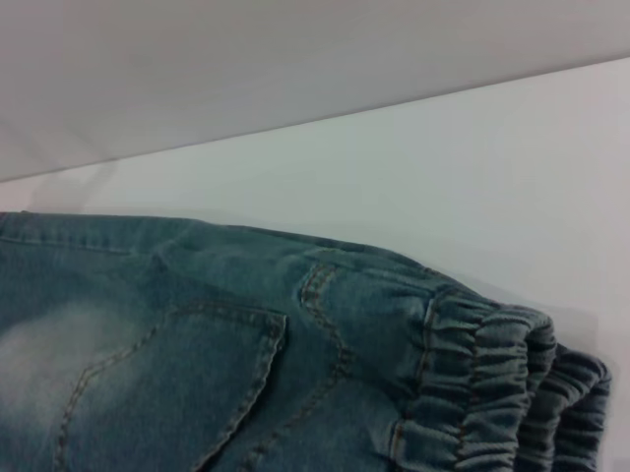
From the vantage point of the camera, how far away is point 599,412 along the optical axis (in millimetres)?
242

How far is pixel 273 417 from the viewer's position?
29.3 centimetres

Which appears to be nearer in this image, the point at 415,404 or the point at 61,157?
the point at 415,404

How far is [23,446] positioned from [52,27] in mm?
267

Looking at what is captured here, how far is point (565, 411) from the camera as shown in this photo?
244 mm

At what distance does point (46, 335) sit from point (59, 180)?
0.204 meters

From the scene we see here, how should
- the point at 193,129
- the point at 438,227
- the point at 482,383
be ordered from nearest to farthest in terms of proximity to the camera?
the point at 482,383
the point at 438,227
the point at 193,129

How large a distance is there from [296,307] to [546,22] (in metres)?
0.200

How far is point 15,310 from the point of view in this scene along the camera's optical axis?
457mm

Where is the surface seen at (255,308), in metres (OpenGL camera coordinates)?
(-0.037, -0.040, -0.333)

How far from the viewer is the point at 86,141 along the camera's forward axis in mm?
519

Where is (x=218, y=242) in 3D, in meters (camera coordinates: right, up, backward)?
(-0.066, -0.003, -0.382)

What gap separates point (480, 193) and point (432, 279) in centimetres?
7.3

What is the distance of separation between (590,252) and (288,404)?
6.32 inches

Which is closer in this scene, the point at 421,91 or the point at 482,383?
the point at 482,383

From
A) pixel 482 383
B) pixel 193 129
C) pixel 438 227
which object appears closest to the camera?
pixel 482 383

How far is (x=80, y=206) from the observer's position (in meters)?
0.528

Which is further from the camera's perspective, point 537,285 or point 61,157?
point 61,157

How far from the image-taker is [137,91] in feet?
1.444

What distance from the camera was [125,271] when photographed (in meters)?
0.412

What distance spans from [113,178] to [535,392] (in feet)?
1.328

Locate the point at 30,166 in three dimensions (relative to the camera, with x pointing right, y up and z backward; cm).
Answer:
(-28.4, 6.9, -58.7)

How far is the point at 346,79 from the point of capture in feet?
1.257
